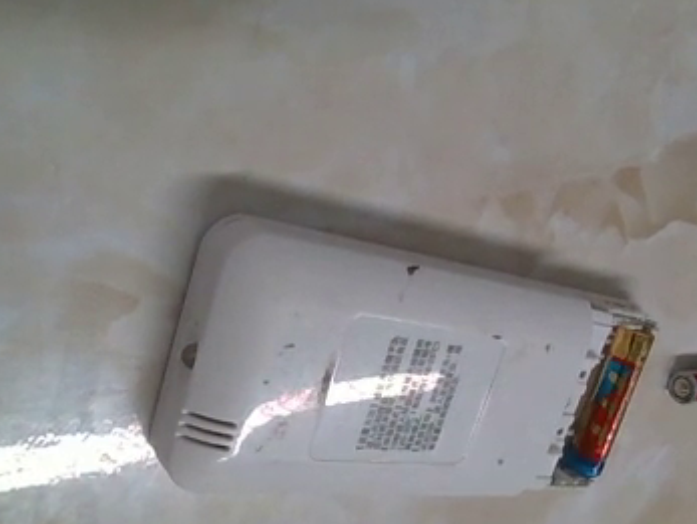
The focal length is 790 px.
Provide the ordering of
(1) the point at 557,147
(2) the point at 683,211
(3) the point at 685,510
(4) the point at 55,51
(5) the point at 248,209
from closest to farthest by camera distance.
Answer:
1. (4) the point at 55,51
2. (5) the point at 248,209
3. (1) the point at 557,147
4. (2) the point at 683,211
5. (3) the point at 685,510

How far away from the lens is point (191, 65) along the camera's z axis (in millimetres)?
141

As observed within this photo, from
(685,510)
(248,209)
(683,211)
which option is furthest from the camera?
(685,510)

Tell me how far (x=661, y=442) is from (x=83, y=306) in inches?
7.26

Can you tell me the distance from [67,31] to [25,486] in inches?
3.25

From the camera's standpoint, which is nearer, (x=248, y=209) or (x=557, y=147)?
(x=248, y=209)

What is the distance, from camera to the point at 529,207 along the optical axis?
189 mm

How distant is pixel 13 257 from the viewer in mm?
135

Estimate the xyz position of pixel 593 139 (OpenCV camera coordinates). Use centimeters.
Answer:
(6.0, -3.0, 19.2)

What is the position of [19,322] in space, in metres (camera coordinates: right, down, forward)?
(-0.057, 0.011, 0.139)

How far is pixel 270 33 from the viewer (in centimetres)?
14.6

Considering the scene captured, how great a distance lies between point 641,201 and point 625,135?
0.02 metres

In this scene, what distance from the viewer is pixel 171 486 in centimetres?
16.2

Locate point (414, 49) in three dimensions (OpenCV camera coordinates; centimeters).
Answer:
(1.3, -4.3, 16.2)

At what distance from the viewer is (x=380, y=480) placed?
167 mm

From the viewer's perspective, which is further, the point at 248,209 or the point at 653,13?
the point at 653,13

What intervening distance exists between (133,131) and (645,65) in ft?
0.41

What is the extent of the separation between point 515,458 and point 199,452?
0.08 m

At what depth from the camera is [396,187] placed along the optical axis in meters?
0.17

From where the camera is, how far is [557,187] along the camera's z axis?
0.19 m

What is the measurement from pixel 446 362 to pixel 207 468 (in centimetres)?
5.4

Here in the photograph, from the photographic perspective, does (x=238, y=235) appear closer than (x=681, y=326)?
Yes

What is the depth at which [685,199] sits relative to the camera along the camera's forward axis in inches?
8.47
